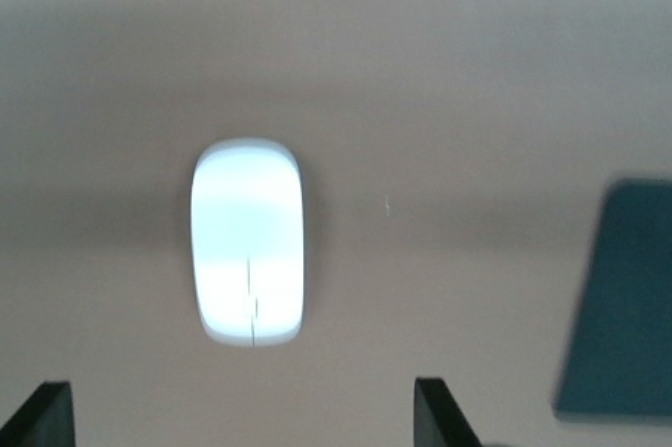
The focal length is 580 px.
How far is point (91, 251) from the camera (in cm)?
32.7
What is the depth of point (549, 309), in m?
0.338
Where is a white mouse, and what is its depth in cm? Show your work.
Position in the image: (246, 181)
Edge pixels: (192, 242), (302, 242)
Size in the image = 302 - 192 = 110 px
Physical size: about 6.0 cm
Distance = focal length * physical size / size in the image = 580 * 6.0 / 110 = 31.6 cm
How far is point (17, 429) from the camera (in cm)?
12.4
